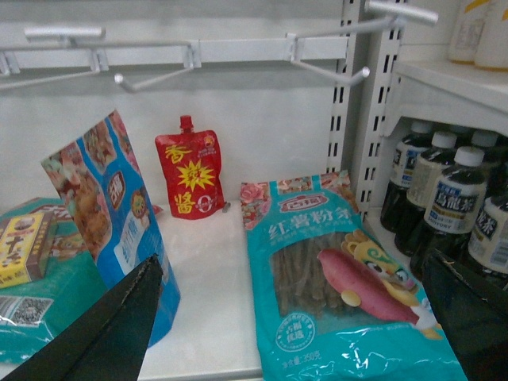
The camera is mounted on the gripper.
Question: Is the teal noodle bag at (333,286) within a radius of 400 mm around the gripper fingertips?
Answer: Yes.

